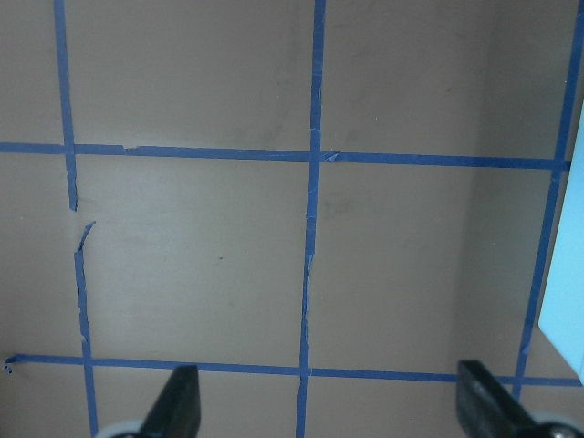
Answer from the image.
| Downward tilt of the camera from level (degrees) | 76 |
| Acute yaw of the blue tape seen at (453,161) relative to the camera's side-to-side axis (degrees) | 2 |
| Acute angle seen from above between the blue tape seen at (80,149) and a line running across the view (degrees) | 2 |
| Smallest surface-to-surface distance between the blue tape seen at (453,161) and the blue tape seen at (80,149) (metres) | 0.013 |
